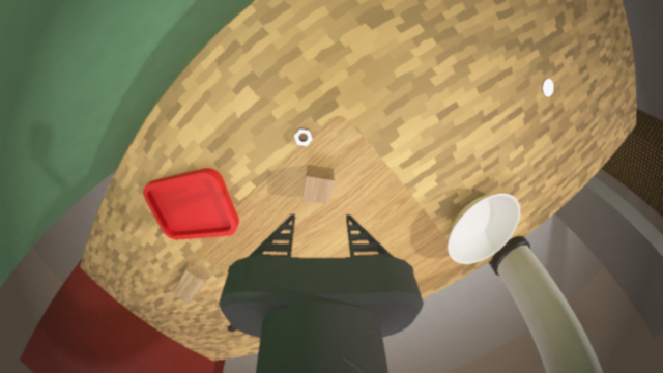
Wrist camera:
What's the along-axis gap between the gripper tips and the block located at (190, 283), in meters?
0.064 m
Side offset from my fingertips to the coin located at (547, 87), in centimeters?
30.7 cm right
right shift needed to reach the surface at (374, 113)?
yes
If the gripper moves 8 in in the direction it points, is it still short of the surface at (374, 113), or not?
no
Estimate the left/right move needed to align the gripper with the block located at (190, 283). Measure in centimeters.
23.4 cm left
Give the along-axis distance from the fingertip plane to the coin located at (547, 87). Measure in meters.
0.096 m
